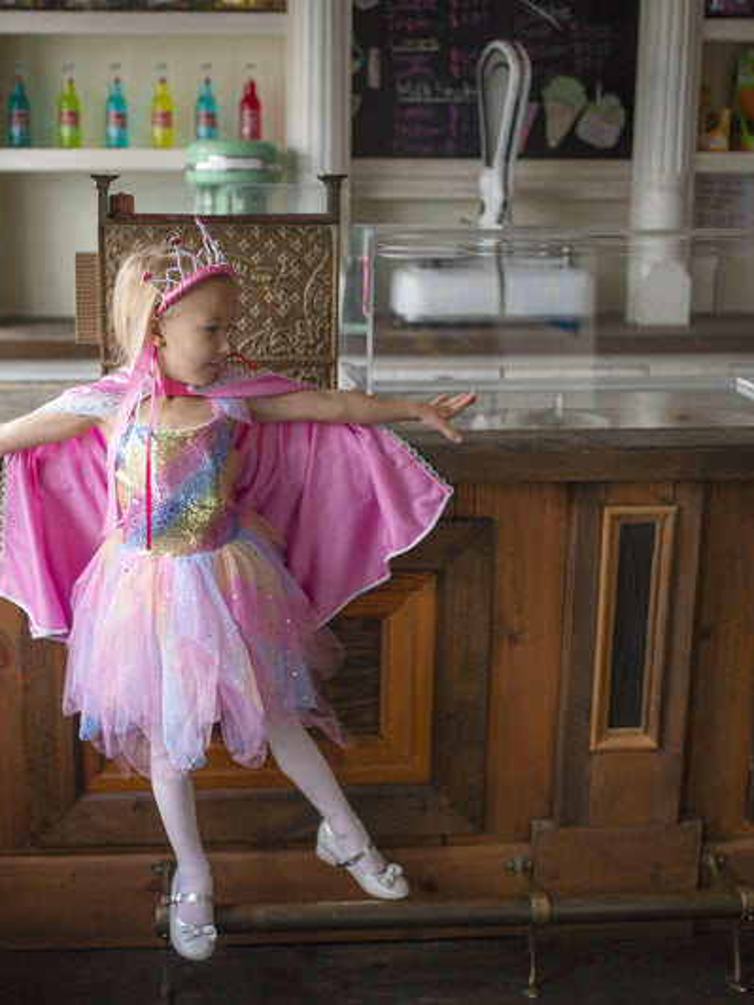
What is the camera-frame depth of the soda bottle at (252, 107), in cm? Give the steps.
Edges: (250, 63), (250, 140)
Physical size across the view: about 23.4 cm
Size in pixels = 140 - 63 = 77 px
Focal length: about 1380 px
Depth = focal length * physical size / size in pixels = 1380 * 23.4 / 77 = 419.4 cm
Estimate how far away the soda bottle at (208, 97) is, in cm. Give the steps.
Edges: (206, 63), (206, 140)
Physical size across the view: about 23.2 cm
Size in pixels = 140 - 63 = 77 px
Depth = focal length * physical size / size in pixels = 1380 * 23.2 / 77 = 415.8 cm
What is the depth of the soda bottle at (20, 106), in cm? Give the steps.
Edges: (17, 64), (17, 148)
Physical size across the view: about 25.2 cm
Size in pixels = 148 - 64 = 84 px
Depth = focal length * physical size / size in pixels = 1380 * 25.2 / 84 = 414.0 cm
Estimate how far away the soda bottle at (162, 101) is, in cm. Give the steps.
Edges: (163, 64), (162, 149)
Physical size across the view: about 25.7 cm
Size in pixels = sqrt((163 - 162)^2 + (149 - 64)^2) = 85 px
Depth = focal length * physical size / size in pixels = 1380 * 25.7 / 85 = 417.2 cm
